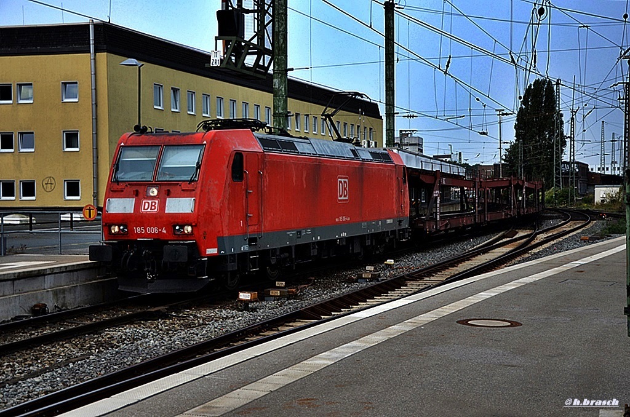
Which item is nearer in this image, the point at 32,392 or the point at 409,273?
the point at 32,392

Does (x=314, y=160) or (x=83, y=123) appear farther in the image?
(x=83, y=123)

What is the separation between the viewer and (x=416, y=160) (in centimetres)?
2650

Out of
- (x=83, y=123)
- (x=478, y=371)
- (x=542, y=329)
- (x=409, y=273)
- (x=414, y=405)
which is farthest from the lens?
(x=83, y=123)

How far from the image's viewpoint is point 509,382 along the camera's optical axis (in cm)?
681

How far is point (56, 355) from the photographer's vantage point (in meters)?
9.77

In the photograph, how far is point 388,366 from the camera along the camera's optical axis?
742 centimetres

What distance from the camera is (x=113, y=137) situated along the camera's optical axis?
122 ft

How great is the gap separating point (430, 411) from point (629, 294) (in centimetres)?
184

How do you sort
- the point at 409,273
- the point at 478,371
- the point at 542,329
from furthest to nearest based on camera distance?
the point at 409,273
the point at 542,329
the point at 478,371

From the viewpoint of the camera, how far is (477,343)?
8.52 m

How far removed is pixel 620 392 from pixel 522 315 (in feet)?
13.2

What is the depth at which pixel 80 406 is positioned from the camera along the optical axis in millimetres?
7059

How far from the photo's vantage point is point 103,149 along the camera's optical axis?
37.2 meters

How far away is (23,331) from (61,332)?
41.8 inches

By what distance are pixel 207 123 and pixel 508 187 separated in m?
26.3

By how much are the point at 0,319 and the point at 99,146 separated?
26.3 meters

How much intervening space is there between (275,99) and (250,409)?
1126cm

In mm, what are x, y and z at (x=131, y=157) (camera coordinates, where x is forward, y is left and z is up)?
(14398, 3551, 981)

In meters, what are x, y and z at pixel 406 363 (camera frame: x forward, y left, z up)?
(7.56, -0.93, -1.57)

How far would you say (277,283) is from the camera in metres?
15.1

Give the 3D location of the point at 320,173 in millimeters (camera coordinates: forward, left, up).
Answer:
(17562, -123, 820)

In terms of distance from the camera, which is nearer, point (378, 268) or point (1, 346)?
point (1, 346)
